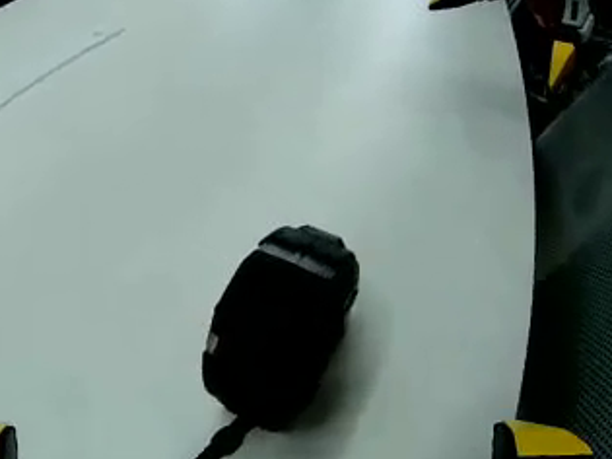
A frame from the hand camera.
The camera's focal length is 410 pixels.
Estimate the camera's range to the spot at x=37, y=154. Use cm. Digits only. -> 32.5
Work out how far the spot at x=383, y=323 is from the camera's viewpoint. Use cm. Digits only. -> 23.5
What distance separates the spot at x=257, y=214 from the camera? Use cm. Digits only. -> 28.7
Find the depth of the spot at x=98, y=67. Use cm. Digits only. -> 44.9
